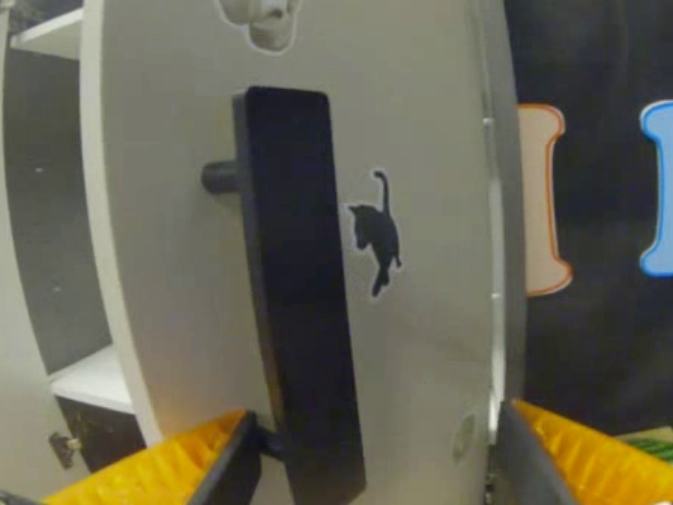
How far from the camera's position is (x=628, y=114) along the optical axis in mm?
568

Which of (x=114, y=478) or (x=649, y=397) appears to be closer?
(x=114, y=478)

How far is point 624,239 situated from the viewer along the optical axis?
0.624 metres

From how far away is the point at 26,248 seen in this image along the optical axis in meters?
0.467

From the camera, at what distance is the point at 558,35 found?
22.23 inches

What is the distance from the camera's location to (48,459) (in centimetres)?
44.4

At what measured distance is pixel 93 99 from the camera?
0.110 m

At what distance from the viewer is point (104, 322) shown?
607 millimetres

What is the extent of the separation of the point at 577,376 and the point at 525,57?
1.900ft

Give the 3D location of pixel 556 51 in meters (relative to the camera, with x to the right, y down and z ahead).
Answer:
(0.311, -0.319, 0.574)

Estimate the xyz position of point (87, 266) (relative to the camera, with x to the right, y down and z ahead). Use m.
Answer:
(-0.332, 0.027, 0.582)

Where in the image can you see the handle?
(299,296)

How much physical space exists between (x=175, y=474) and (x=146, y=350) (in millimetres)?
40

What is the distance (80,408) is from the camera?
519 millimetres

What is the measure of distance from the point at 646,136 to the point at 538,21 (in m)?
0.246

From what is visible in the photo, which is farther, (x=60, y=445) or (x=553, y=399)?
(x=553, y=399)

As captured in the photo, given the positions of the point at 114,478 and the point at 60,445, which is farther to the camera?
the point at 60,445

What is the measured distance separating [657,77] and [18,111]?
2.765 ft
